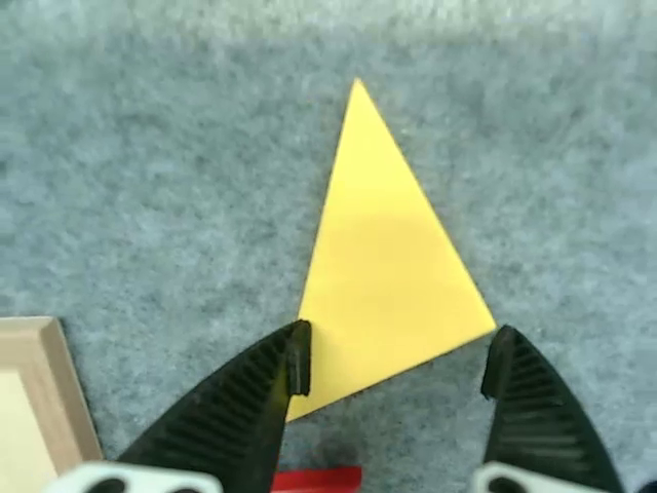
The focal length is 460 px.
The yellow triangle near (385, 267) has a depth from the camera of 11.1 centimeters.
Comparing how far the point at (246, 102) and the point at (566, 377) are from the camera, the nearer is the point at (246, 102).
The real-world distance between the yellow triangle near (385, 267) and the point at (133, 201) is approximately 6.5 centimeters.
